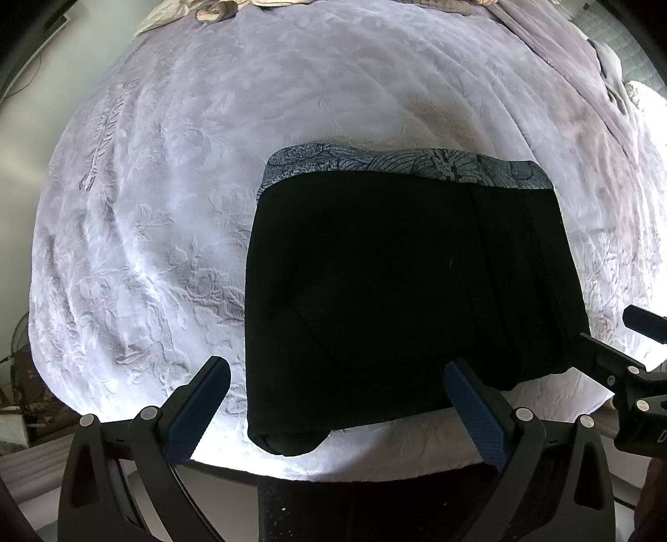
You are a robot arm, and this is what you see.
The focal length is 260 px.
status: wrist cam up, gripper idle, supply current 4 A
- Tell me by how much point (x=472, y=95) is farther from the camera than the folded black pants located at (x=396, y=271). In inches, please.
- Approximately 3.2 inches
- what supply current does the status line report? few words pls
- 4 A
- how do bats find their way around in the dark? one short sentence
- Many bats use echolocation, making calls and listening for the echoes.
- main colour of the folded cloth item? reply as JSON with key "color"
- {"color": "black"}
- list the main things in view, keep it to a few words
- folded garment, bedding, gripper fingers
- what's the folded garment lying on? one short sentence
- The folded garment is lying on a pale, leaf-patterned bedspread.
